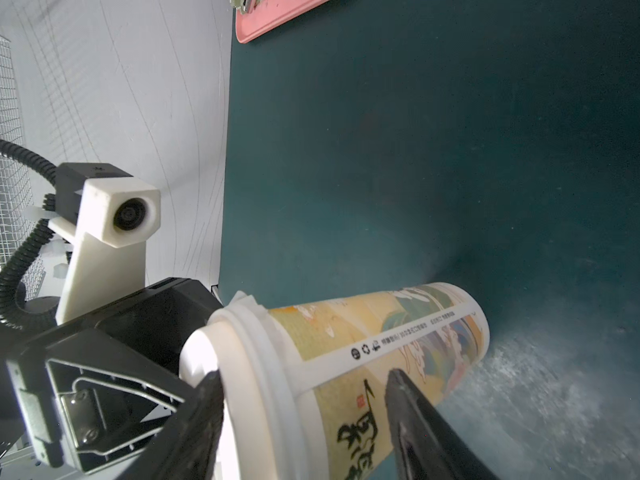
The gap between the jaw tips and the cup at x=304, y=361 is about 1 centimetre.
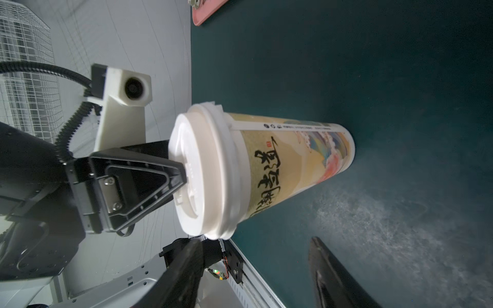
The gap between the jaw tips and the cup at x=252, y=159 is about 5 centimetres.
